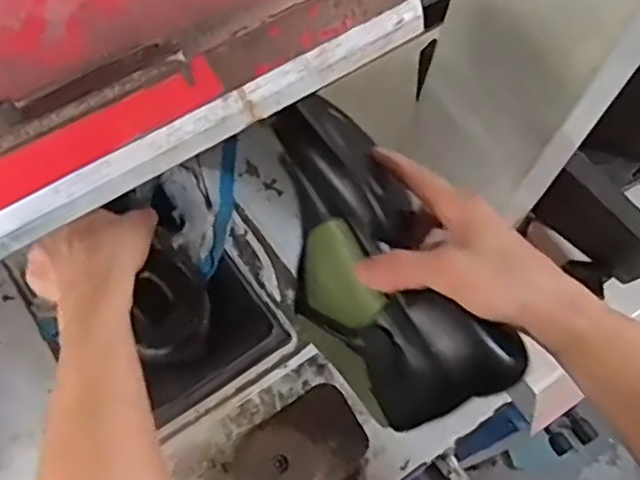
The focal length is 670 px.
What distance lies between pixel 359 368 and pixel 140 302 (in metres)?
0.18

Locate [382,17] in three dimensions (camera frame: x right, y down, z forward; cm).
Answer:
(2.7, -9.7, 29.2)

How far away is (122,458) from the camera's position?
380 mm

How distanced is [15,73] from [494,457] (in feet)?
4.15

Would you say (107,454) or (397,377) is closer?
(107,454)

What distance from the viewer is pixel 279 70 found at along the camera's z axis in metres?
0.28

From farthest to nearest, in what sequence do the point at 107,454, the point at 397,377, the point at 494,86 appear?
the point at 494,86, the point at 397,377, the point at 107,454

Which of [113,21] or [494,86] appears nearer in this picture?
[113,21]

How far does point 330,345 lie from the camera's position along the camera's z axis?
1.477 feet

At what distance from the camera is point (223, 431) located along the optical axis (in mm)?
549

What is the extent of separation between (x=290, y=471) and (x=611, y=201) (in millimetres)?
438

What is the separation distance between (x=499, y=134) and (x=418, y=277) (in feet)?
0.86

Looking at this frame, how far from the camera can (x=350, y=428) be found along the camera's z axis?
49.0cm

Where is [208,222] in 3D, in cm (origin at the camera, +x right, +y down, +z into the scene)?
(-10.3, -1.6, 61.7)

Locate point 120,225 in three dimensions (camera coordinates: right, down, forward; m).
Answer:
(-0.141, -0.010, 0.472)

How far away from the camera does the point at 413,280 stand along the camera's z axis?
398 millimetres

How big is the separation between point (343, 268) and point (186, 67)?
208 millimetres

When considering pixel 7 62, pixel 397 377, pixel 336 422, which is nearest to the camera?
pixel 7 62

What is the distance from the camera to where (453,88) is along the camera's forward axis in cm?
63.0

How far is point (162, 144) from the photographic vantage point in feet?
0.86

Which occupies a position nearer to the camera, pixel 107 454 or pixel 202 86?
pixel 202 86

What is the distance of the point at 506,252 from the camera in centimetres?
38.6

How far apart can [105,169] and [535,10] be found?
0.37m
